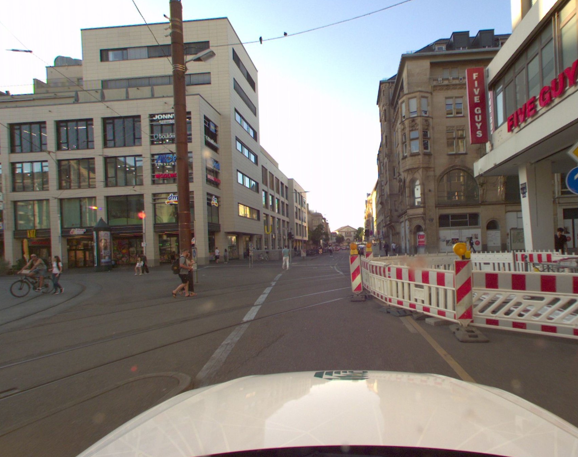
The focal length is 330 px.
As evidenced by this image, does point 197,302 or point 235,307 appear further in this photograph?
point 197,302

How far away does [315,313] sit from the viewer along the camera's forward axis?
7291 mm

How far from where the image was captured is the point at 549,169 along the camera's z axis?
1173 centimetres

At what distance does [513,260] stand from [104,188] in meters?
41.3

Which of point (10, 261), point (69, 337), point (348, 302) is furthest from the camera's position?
point (10, 261)

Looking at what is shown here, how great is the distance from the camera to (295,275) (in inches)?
677

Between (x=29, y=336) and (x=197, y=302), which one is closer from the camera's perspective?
(x=29, y=336)

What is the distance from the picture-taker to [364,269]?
10.9 meters

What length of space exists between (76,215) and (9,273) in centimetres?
5337

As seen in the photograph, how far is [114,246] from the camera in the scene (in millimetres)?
45368

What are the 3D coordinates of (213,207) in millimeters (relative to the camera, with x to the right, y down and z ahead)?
(-9215, -2582, 43599)

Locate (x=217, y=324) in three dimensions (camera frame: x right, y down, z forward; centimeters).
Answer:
(-140, 194, 689)

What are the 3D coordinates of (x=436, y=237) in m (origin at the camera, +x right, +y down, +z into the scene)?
(15.52, 0.91, 32.51)

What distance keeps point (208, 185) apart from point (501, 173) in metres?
32.4

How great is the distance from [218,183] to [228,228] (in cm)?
567

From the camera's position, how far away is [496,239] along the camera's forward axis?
3155cm

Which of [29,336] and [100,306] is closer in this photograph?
[29,336]

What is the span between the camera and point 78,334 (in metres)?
6.84

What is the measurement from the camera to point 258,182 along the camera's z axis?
54.3 meters

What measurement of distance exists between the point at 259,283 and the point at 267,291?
9.33ft

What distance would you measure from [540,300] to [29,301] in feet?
52.8

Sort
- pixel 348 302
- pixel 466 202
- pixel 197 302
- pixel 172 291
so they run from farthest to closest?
pixel 466 202
pixel 172 291
pixel 197 302
pixel 348 302

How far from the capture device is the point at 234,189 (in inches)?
1717
